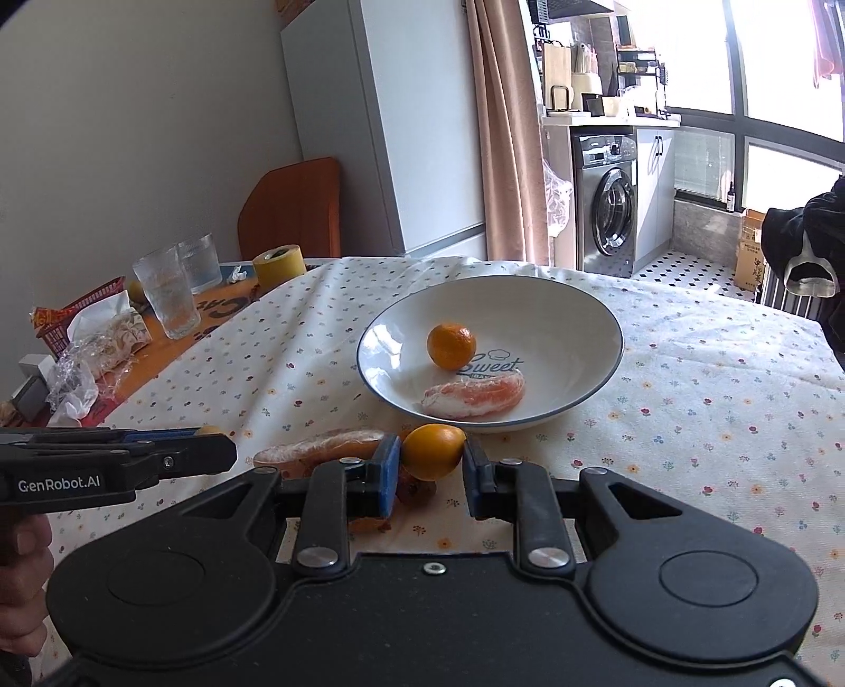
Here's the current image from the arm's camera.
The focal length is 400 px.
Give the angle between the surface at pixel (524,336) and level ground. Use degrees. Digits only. 13
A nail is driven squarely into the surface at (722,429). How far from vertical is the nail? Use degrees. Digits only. 0
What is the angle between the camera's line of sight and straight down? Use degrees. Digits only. 58
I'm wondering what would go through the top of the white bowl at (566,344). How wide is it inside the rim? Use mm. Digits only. 194
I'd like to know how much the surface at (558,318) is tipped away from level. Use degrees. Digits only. 35
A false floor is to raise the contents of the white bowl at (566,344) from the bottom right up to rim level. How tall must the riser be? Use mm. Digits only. 33
